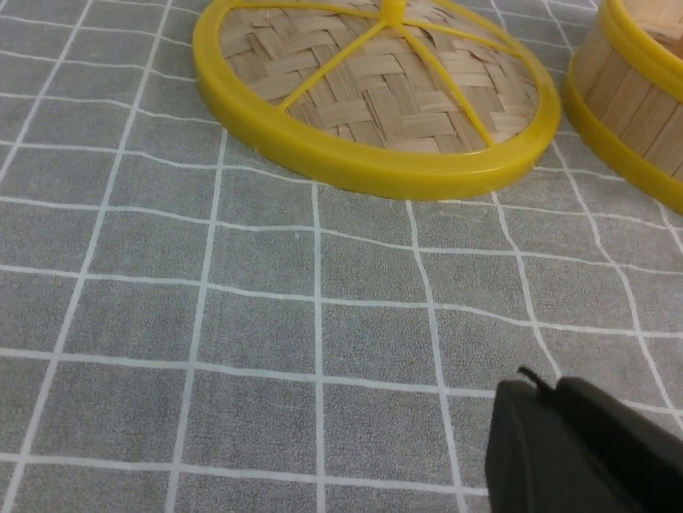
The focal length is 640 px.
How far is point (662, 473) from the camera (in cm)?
8.7
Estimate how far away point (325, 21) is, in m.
0.370
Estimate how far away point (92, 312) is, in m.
0.247
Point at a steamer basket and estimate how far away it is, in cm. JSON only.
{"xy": [390, 97], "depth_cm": 34.0}
